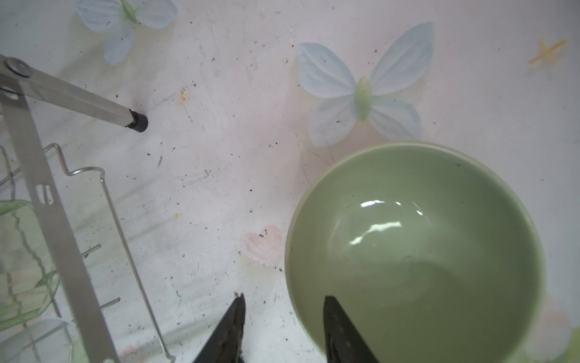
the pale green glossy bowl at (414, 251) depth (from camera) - 13.7cm
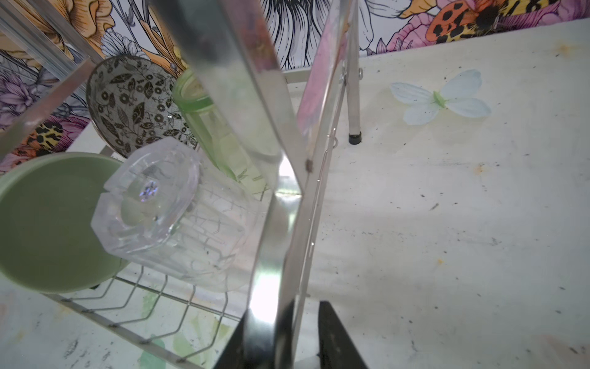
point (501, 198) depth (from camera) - 19.0cm
